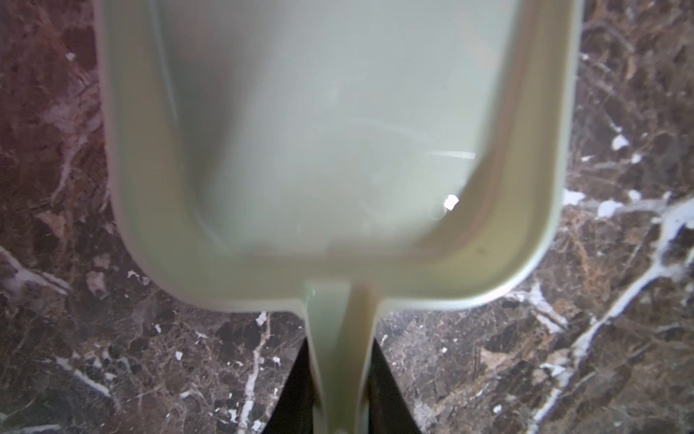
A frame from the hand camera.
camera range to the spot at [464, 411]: 14.7 centimeters.
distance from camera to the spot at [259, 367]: 14.6 centimeters.
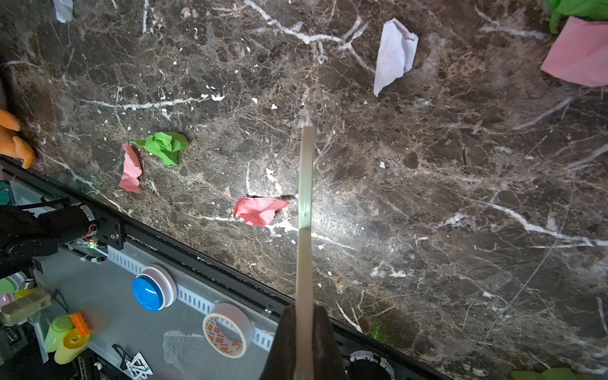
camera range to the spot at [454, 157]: 22.3 centimeters.
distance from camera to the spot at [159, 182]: 37.2 centimeters.
